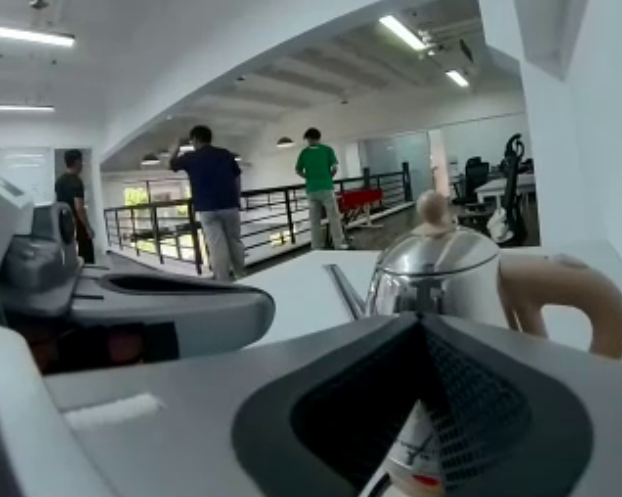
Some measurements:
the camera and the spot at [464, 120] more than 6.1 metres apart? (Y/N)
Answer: N.
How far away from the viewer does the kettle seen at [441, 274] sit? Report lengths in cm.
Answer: Approx. 18 centimetres.
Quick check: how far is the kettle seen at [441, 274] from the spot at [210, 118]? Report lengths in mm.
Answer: Approx. 6408 millimetres.
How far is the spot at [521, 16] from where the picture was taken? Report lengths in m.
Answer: Approx. 0.55 metres.
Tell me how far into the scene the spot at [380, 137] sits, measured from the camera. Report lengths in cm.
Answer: Approx. 522 centimetres.
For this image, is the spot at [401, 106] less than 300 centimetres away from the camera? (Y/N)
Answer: N.
